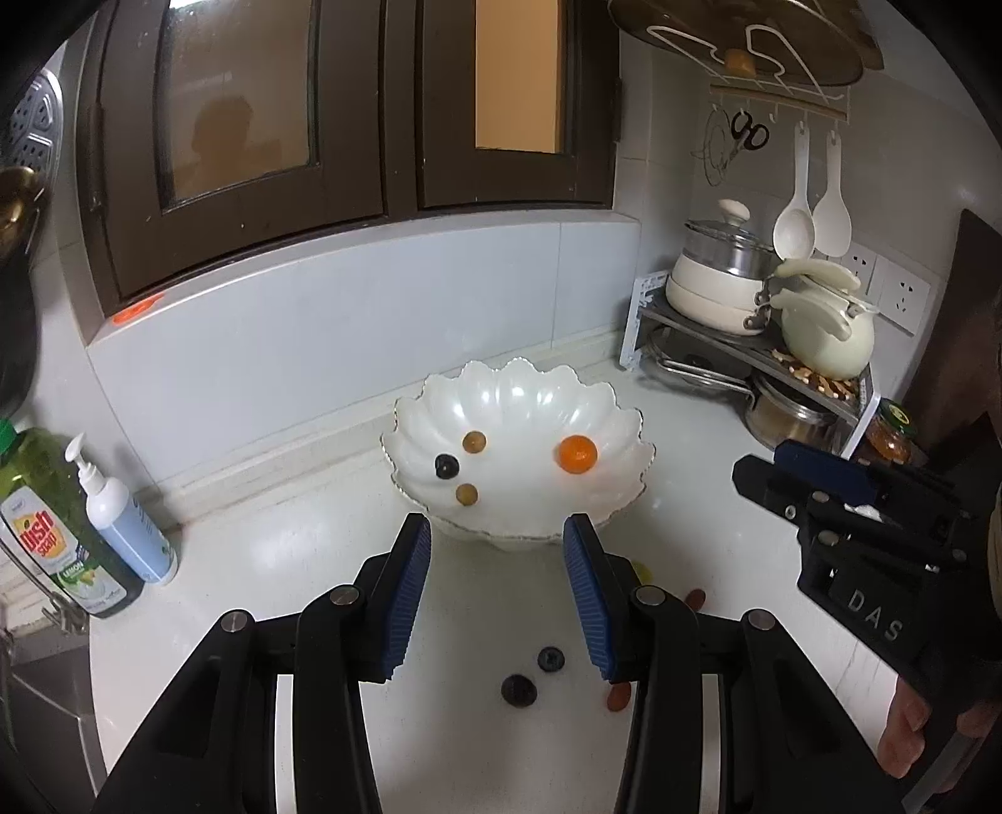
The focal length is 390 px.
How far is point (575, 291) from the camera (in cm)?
55.7
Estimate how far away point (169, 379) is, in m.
0.289
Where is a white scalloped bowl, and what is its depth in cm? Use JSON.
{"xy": [533, 401], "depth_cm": 50.8}
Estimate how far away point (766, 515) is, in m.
0.385
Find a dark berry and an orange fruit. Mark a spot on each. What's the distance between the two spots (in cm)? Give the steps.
Dark berry: pixel (518, 689), depth ≈ 23.7 cm
Orange fruit: pixel (577, 454), depth ≈ 42.2 cm
Offset across the image ≈ 17.9 cm
Depth offset = 42.2 − 23.7 = 18.5 cm
Total distance = √(offset across the image² + depth offset²) = √(17.9² + 18.5²) = 25.7 cm
